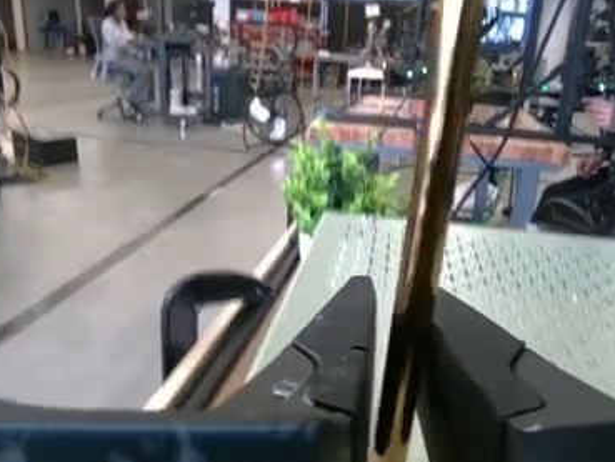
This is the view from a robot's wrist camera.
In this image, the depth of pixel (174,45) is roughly 16.5 ft.
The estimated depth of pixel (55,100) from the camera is 16.2 ft.
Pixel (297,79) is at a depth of 16.5 ft.
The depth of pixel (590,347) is 0.7 ft.
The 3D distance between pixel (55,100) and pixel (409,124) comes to 13.9 ft.
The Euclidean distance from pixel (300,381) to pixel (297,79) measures 16.9 ft.
